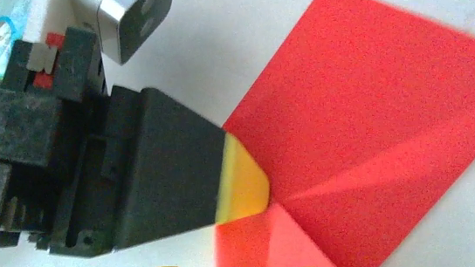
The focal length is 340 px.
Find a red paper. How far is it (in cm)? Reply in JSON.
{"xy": [377, 102], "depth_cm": 14.7}
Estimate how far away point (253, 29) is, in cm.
18.2
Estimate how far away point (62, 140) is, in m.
0.099
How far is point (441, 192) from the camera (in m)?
0.130
